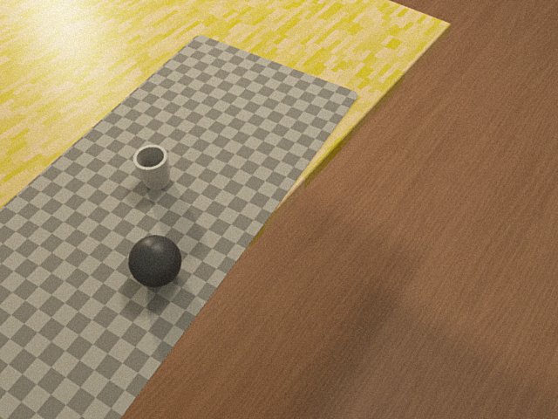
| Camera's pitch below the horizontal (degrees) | 53° |
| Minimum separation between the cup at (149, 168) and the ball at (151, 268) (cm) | 11 centimeters |
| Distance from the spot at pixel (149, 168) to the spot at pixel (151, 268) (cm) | 17 centimeters |
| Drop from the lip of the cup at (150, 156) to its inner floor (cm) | 5 centimeters |
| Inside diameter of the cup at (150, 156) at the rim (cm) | 4 centimeters |
